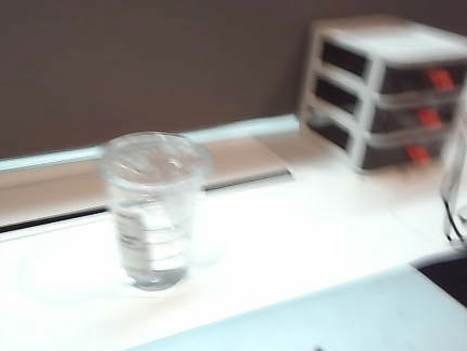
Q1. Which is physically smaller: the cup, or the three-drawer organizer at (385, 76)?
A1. cup

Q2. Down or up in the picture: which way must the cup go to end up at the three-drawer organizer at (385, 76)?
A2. up

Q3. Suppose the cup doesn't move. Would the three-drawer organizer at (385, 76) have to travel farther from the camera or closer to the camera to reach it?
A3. closer

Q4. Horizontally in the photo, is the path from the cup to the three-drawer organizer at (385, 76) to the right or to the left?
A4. right

